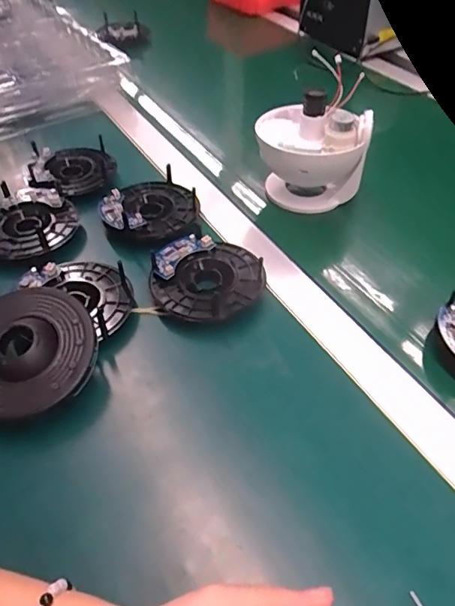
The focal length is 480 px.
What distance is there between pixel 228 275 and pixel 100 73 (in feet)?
1.51

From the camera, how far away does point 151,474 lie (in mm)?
337

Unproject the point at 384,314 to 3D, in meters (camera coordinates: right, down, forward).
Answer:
(0.138, 0.010, 0.425)

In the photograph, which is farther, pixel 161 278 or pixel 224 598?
pixel 161 278

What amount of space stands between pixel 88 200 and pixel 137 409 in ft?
0.92

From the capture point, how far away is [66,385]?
0.34 m

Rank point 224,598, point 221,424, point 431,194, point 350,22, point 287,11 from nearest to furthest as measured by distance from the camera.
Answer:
point 224,598 < point 221,424 < point 350,22 < point 431,194 < point 287,11

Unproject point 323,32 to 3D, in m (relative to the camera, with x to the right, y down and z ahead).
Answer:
(0.179, -0.507, 0.907)

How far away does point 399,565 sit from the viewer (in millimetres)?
300

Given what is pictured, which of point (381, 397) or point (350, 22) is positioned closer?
point (381, 397)

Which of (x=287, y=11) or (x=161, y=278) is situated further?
(x=287, y=11)

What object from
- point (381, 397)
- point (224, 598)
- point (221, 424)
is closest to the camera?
point (224, 598)

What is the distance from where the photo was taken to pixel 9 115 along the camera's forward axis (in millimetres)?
661

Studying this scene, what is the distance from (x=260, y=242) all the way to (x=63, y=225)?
24.4 cm

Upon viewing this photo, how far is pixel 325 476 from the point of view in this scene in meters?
0.34

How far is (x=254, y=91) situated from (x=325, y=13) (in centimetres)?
43.8

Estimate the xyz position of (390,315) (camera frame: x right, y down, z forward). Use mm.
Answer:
(143, 11, 426)

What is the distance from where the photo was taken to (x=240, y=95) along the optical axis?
52.63 inches

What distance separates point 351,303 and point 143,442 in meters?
0.21

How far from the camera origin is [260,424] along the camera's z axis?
362 millimetres

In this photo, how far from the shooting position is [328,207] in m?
0.55

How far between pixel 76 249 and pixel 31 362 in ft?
0.57

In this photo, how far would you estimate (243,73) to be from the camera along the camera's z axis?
50.71 inches
